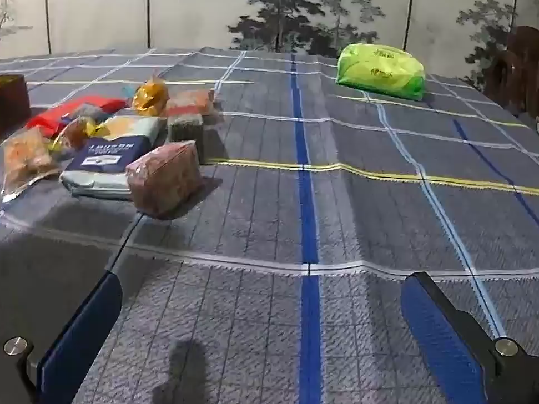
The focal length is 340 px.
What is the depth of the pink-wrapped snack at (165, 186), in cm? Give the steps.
Actual span: about 4.5 cm
Endpoints: (157, 147), (171, 211)
Apparent span = sqrt((171 - 157)^2 + (211 - 147)^2) = 66 px
Depth = focal length * actual span / apparent span = 340 * 4.5 / 66 = 23.2 cm
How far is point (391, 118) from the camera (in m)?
0.42
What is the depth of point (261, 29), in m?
1.14
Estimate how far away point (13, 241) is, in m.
0.19
